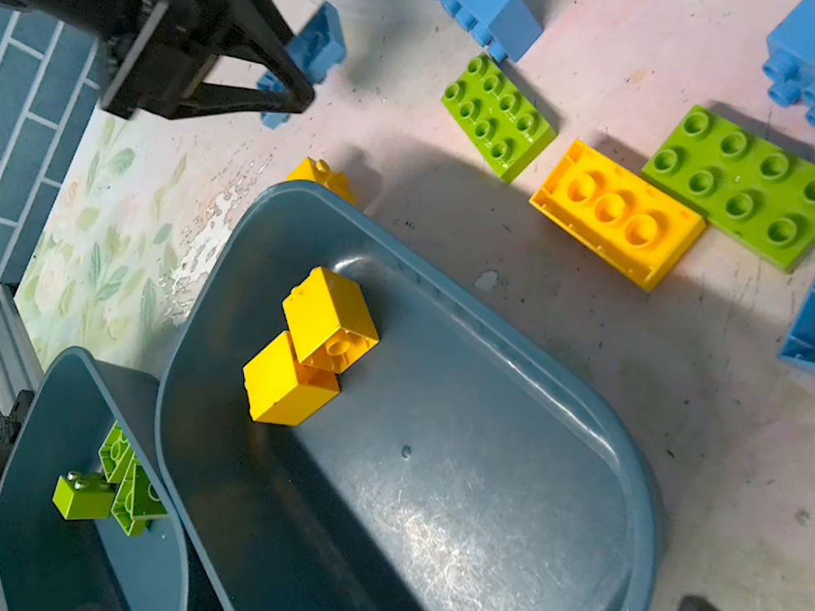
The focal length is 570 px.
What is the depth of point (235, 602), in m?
0.242
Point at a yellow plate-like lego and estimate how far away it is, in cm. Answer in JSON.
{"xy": [615, 213], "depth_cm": 23.4}
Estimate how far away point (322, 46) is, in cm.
29.0
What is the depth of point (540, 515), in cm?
23.2
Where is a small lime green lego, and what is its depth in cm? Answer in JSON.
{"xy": [504, 126], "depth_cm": 27.7}
